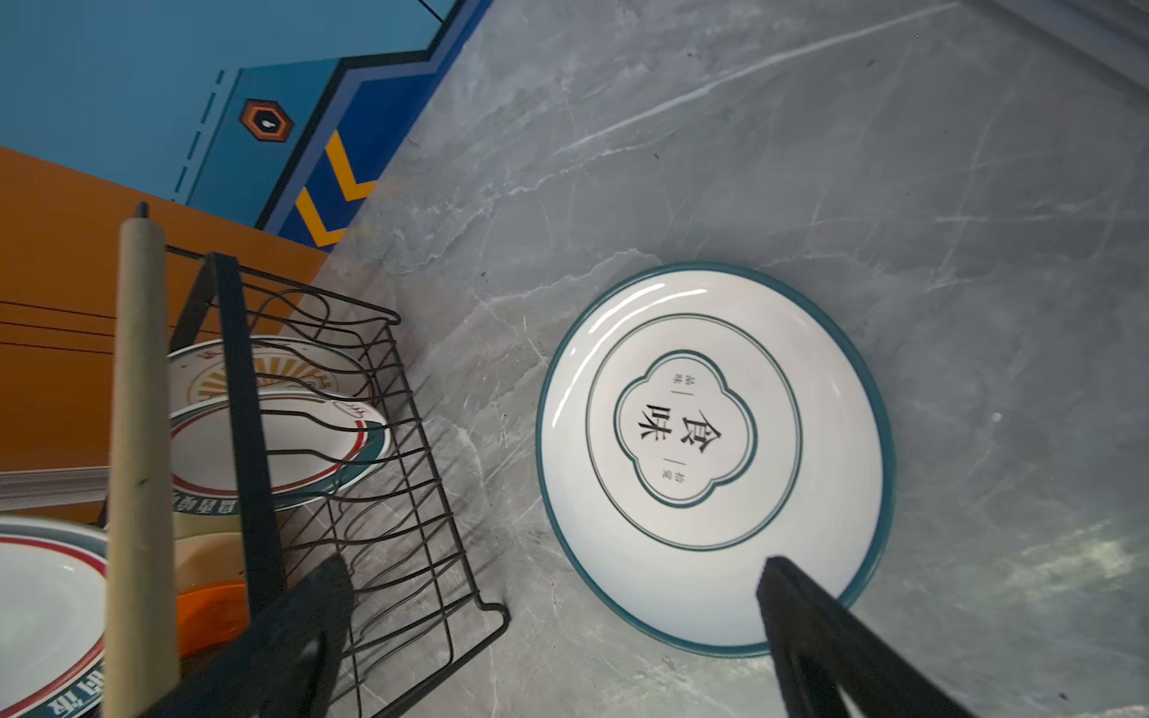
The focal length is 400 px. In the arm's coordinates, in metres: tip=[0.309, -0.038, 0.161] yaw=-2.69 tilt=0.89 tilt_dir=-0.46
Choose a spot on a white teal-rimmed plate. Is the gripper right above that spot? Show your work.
White teal-rimmed plate: at (716, 444)
Spot straight below the gripper: (724, 497)
Offset right in the picture ≈ -0.003 m
Offset up in the picture ≈ 0.025 m
Picture right, in the arm's axes = (cos(yaw), sin(yaw)) = (cos(-2.69), sin(-2.69)) = (-0.900, -0.436)
Picture up, in the arm's axes = (-sin(yaw), cos(yaw)) = (0.436, -0.900)
Move = offset right × picture right + offset up × picture up = -0.003 × (-0.900, -0.436) + 0.025 × (0.436, -0.900) = (0.014, -0.021) m
Goal = tip + move = (0.309, -0.038) + (0.014, -0.021) = (0.323, -0.059) m
Length of the move = √(0.014² + (-0.021)²) = 0.025 m
Lined up (within 0.02 m)? 0.025 ≥ 0.02, so no
